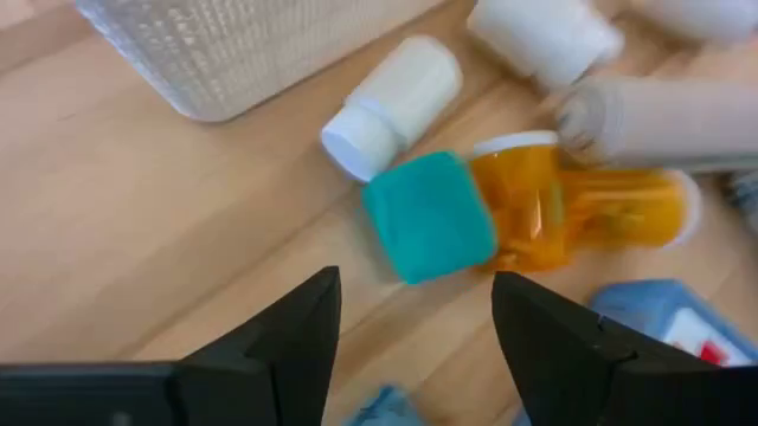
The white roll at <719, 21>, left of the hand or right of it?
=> right
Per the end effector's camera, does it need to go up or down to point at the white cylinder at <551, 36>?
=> up
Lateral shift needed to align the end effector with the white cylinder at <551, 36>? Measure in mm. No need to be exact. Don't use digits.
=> eighty-six millimetres right
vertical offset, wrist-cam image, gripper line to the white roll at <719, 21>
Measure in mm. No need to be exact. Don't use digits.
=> ninety-one millimetres up
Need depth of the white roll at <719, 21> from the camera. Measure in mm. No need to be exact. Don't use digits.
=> two hundred fifty-one millimetres
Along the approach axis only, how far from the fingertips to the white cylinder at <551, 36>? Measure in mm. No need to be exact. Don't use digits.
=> one hundred forty-three millimetres
